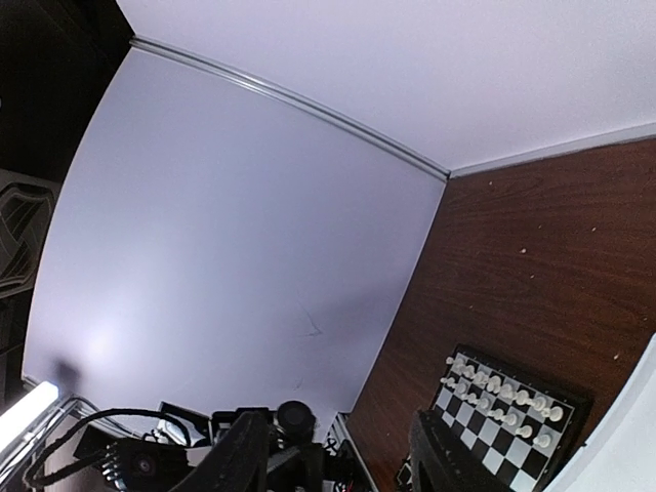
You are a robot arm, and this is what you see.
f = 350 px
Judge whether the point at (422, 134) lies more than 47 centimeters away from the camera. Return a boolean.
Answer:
true
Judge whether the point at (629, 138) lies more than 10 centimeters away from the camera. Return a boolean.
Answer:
true
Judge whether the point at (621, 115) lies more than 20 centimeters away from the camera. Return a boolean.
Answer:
true
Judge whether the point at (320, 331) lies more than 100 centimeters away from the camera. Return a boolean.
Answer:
false
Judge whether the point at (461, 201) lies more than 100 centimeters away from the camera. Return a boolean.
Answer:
false
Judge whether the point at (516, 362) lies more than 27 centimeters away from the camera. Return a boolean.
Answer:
true
